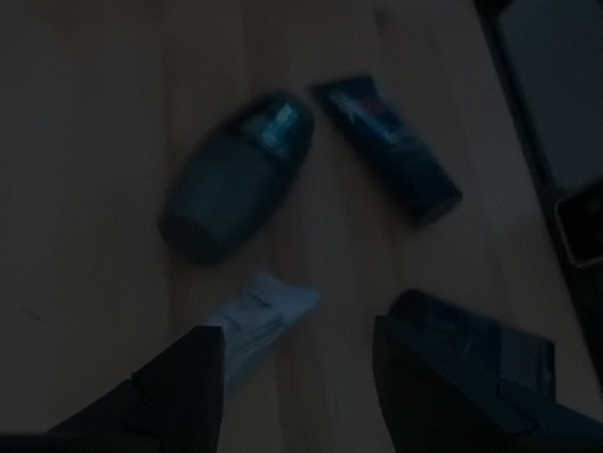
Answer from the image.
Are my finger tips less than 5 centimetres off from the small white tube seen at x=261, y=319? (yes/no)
No
